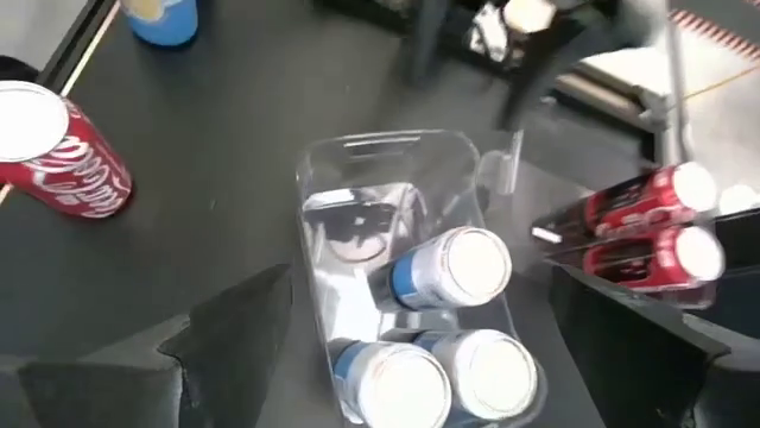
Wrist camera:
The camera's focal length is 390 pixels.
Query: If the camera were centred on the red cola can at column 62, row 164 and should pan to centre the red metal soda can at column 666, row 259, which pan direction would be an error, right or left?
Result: left
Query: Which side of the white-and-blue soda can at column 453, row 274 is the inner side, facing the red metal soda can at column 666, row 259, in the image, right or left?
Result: right
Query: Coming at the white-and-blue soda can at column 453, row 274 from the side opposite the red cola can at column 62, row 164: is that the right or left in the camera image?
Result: right
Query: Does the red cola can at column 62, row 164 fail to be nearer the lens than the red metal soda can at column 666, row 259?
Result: no
